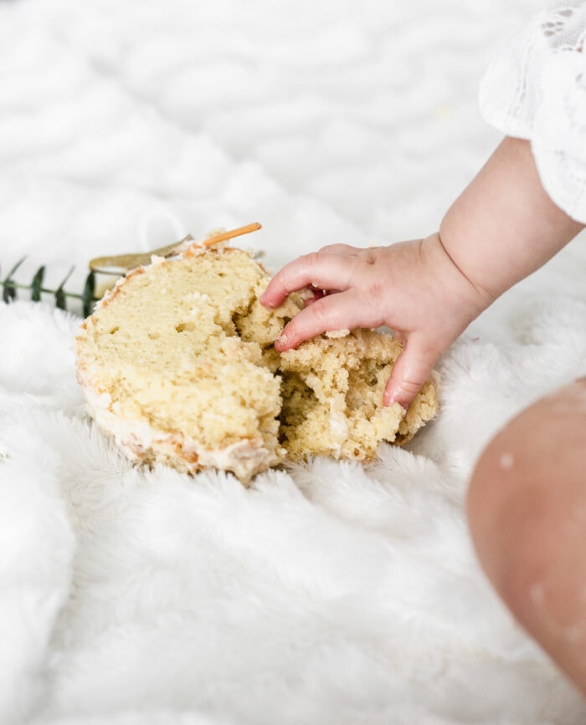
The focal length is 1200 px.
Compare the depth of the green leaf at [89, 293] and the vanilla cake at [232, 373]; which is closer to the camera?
Should be the vanilla cake.
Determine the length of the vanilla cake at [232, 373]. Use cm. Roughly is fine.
14 cm end to end.
